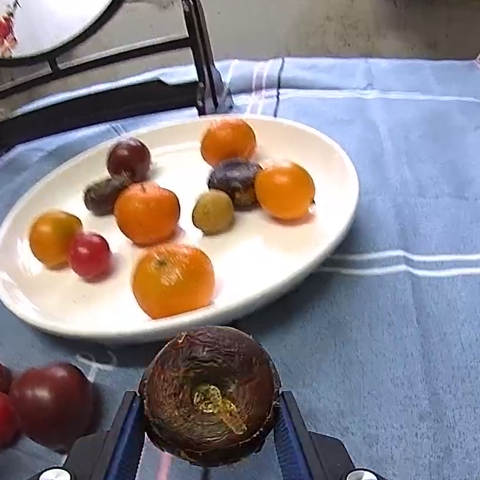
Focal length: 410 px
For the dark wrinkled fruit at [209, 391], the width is 0.039 metres.
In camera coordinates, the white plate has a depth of 0.243 metres.
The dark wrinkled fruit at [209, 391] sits 0.112 metres from the camera.
